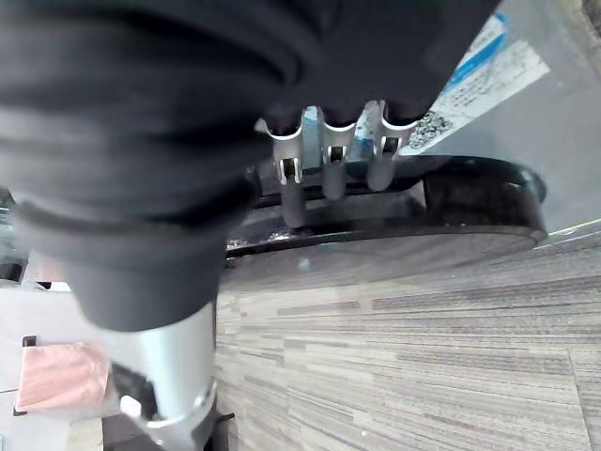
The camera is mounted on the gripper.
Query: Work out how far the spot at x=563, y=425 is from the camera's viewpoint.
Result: Approximately 578 mm.
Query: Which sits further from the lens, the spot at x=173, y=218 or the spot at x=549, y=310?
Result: The spot at x=549, y=310.
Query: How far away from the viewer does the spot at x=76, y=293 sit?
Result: Approximately 75 mm.
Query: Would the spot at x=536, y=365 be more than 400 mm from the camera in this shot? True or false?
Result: True.
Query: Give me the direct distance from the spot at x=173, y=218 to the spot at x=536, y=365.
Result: Approximately 820 mm.
